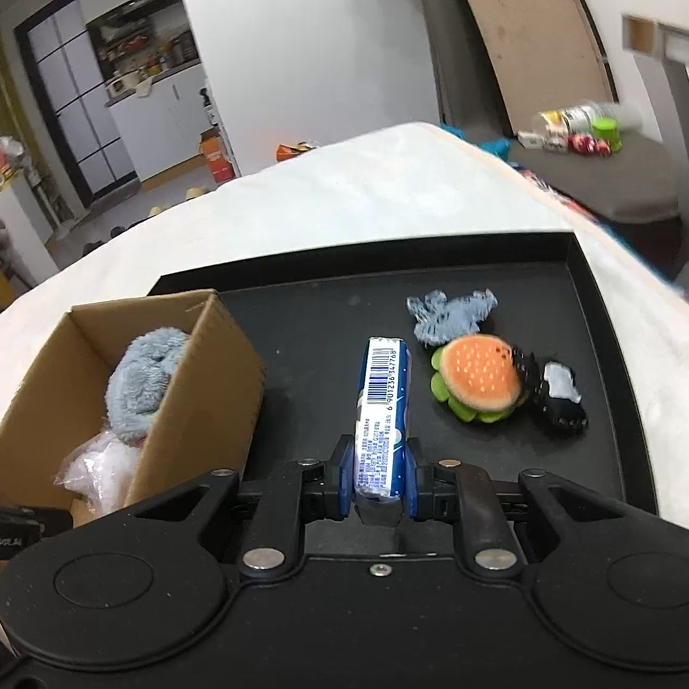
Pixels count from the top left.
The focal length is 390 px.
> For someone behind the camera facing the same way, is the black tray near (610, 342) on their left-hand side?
no
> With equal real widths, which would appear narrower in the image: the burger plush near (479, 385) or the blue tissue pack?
the burger plush
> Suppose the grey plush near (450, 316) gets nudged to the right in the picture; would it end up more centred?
no
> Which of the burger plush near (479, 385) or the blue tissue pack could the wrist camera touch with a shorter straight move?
the blue tissue pack
